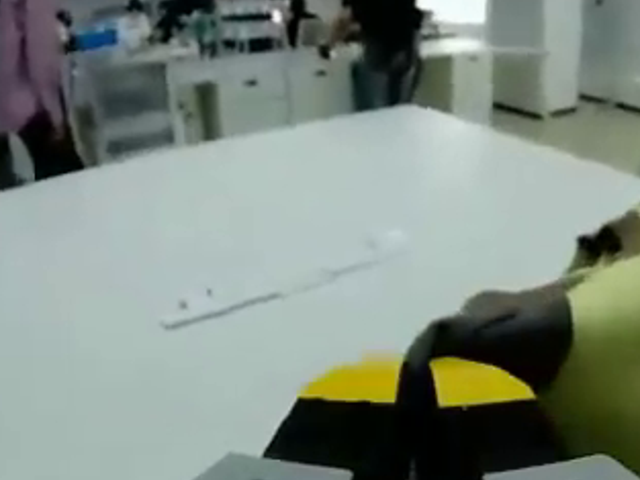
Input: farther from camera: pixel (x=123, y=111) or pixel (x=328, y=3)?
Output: pixel (x=328, y=3)
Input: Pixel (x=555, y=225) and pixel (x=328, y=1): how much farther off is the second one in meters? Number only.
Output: 4.69
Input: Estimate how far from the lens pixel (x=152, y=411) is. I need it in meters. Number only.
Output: 0.31
